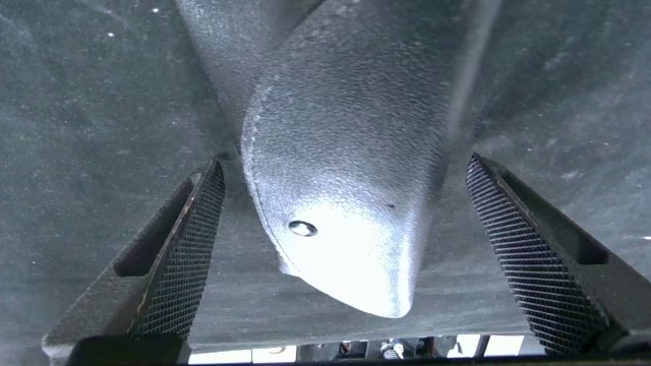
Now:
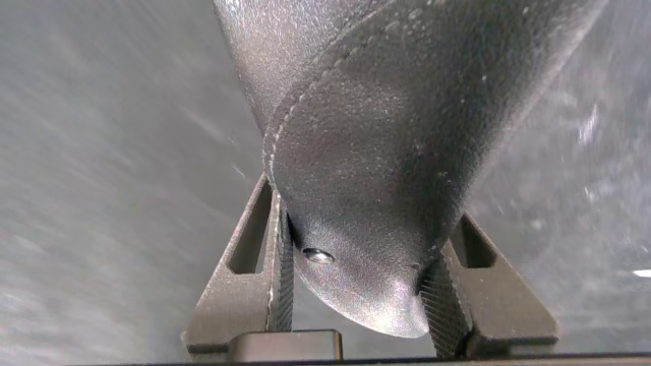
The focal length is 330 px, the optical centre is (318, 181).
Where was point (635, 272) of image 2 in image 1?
[641, 236]
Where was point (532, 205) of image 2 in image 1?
[579, 149]
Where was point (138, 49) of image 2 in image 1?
out of view
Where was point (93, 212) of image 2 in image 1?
out of view
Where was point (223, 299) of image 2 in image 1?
on the gripper
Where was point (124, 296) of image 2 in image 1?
out of view
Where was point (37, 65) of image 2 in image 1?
out of view
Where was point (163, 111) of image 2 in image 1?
out of view
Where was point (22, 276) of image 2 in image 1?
out of view
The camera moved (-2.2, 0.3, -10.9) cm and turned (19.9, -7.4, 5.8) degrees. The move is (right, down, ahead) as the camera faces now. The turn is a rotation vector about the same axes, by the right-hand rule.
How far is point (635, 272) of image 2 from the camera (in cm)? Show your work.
In image 1: (641, 236)
Lens distortion: small
Without the rotation = (641, 236) rotated by (-19.9, 7.4, -5.8) degrees = (800, 340)
Parallax in x = 800 - 635 = 165 px
Pixels from centre = 800 - 318 = 482 px
Depth = (focal length * move right - pixels from centre * move ahead) / parallax = (330 * (-2.2) - 482 * (-10.9)) / 165 = (-726 - (-5253.8)) / 165 = 4527.8 / 165 = 27.4 cm
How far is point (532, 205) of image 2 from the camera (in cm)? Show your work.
In image 1: (579, 149)
Lens distortion: small
Without the rotation = (579, 149) rotated by (-19.9, 7.4, -5.8) degrees = (662, 236)
Parallax in x = 662 - 532 = 130 px
Pixels from centre = 662 - 318 = 344 px
Depth = (focal length * move right - pixels from centre * move ahead) / parallax = (330 * (-2.2) - 344 * (-10.9)) / 130 = (-726 - (-3749.6)) / 130 = 3023.6 / 130 = 23.3 cm
